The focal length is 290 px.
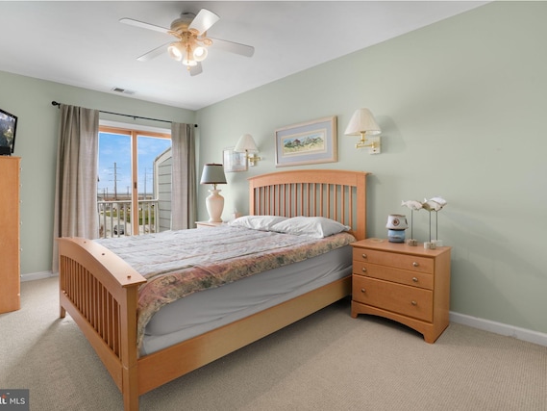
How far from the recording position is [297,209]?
372 cm

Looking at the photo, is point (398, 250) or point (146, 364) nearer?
point (146, 364)

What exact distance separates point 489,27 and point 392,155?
122 centimetres

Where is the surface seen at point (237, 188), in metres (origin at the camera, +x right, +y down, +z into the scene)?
(-0.57, -0.28, 4.72)

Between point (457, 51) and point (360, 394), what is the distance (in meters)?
2.77

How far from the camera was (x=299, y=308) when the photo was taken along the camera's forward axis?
2354mm

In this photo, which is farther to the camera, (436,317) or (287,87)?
(287,87)

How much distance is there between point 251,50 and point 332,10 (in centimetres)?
75

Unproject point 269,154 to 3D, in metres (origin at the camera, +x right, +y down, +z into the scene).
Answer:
(-0.06, -0.72, 4.19)

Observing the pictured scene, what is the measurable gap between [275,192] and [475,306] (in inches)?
97.7

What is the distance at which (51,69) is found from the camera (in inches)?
141

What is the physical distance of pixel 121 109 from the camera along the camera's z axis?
4.58 metres

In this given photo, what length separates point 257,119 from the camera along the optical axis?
4330 millimetres

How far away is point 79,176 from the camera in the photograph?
13.3ft

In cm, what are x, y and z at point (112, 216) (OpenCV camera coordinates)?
(-273, 18, 498)

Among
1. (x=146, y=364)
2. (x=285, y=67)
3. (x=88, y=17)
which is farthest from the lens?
(x=285, y=67)

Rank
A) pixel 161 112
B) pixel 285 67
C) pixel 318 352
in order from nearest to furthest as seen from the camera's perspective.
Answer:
pixel 318 352 < pixel 285 67 < pixel 161 112

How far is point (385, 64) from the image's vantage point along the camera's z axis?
2988 mm

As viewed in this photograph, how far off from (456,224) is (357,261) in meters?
0.91

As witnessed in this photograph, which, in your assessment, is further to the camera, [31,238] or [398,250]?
[31,238]

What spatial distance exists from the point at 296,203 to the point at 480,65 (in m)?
2.21

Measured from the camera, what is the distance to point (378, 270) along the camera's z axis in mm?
2513

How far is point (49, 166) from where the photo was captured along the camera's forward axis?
3.95 metres
